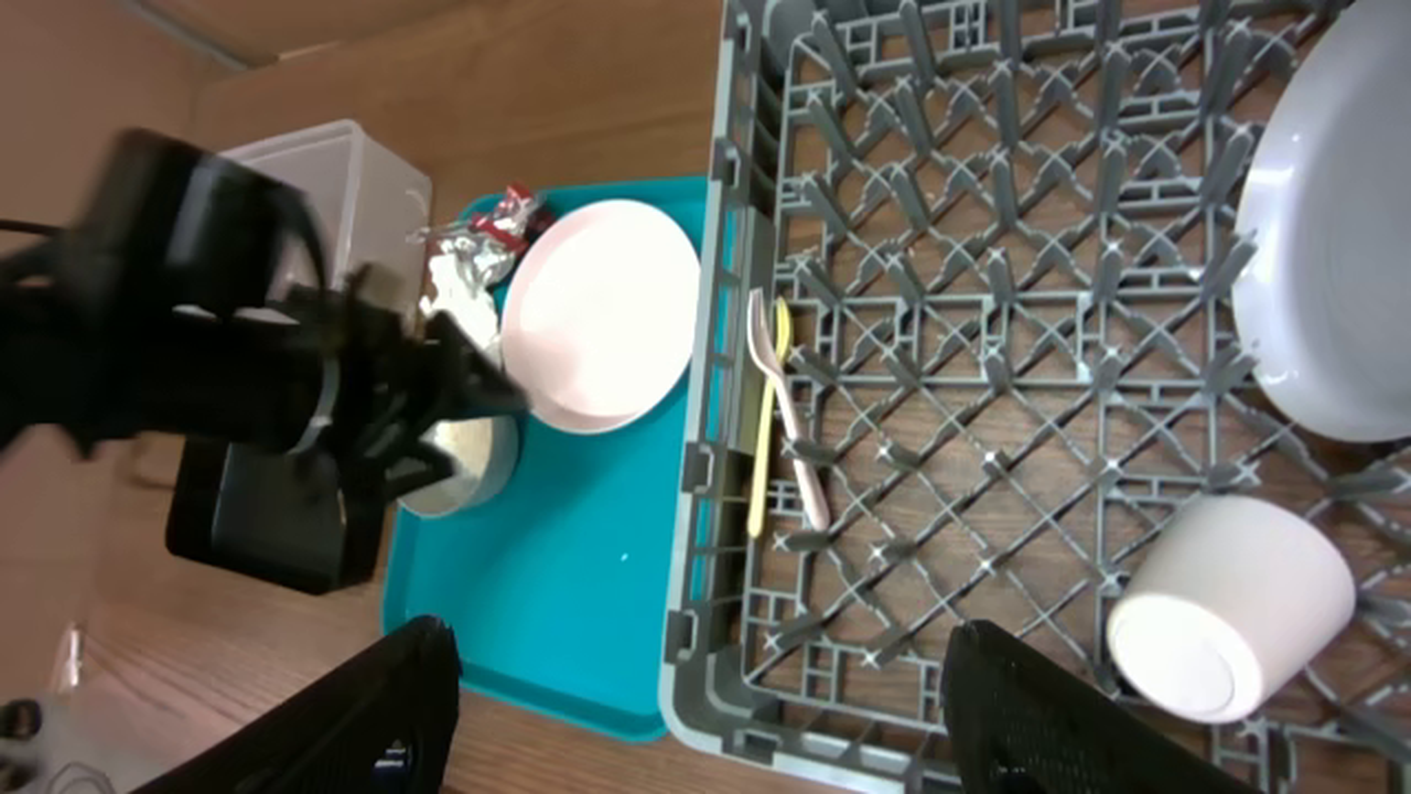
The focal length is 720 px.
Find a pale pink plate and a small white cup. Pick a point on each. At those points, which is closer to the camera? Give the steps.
Pale pink plate: at (600, 307), depth: about 57.7 cm
Small white cup: at (1237, 603), depth: about 28.0 cm
Comparison: 28.0 < 57.7
Closer to the camera: small white cup
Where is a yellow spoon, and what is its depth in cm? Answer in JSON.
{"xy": [781, 307], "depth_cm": 48.1}
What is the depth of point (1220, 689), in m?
0.278
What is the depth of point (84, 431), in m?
0.280
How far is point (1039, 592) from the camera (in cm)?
40.2
